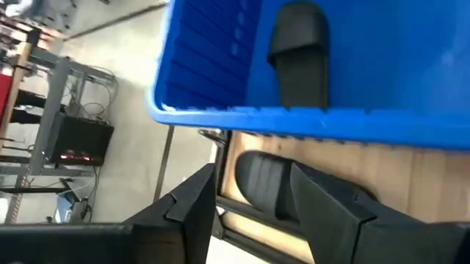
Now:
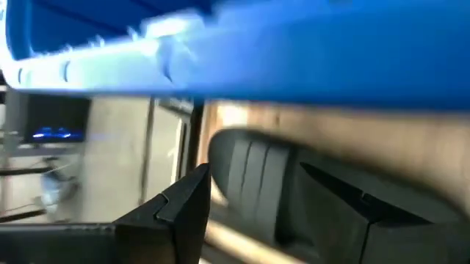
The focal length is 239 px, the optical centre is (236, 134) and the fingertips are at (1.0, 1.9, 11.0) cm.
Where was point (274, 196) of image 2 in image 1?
[275, 193]
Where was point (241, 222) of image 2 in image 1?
[254, 212]
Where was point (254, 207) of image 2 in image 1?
[263, 201]
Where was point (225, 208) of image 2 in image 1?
[244, 204]
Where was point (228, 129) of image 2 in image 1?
[248, 151]
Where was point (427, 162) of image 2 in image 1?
[361, 172]
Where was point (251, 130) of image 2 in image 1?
[263, 152]
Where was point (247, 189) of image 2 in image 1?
[259, 190]
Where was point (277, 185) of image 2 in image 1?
[277, 185]
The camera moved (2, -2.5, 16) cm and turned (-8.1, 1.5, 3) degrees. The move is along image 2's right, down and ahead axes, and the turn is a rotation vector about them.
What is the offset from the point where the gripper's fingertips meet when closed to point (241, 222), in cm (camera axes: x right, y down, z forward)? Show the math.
Match in image 1: (254, 212)
Lens distortion: small
With the camera's turn undone = (254, 212) rotated by (8.1, -1.5, -3) degrees = (250, 175)
Shift in y = 175 − 222 = -47 px
Pixels from centre = 175 − 134 = 41 px
Depth = (focal length × move down − pixels from centre × move ahead) / shift = (239 × (-2.5) − 41 × 16) / (-47) = (-597.5 − 656) / (-47) = -1253.5 / (-47) = 26.7 cm
Right of the camera = (x − centre x) × depth / focal length = (241 − 236) × 26.7 / 239 = 0.6 cm
Down from the camera = (y − centre y) × depth / focal length = (222 − 134) × 26.7 / 239 = 9.8 cm
From the fingertips = (right, down, depth) − fingertips = (0.6, 9.8, 26.7) − (1.0, 1.9, 11.0) = (-0.4, 7.9, 15.7) cm
Would the fingertips close on that exact spot? no
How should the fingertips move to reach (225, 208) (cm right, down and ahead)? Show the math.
Match in image 1: (244, 204)
Lens distortion: small
With the camera's turn undone = (244, 204) rotated by (8.1, -1.5, -3) degrees = (240, 168)
Shift in y = 168 − 208 = -40 px
Pixels from centre = 168 − 134 = 34 px
Depth = (focal length × move down − pixels from centre × move ahead) / shift = (239 × (-2.5) − 34 × 16) / (-40) = (-597.5 − 544) / (-40) = -1141.5 / (-40) = 28.5 cm
Right of the camera ≈ -1.3 cm
Down from the camera ≈ 9.0 cm
From the fingertips = (right, down, depth) − fingertips = (-1.3, 9.0, 28.5) − (1.0, 1.9, 11.0) = (-2.3, 7.1, 17.5) cm
Would the fingertips close on that exact spot? no
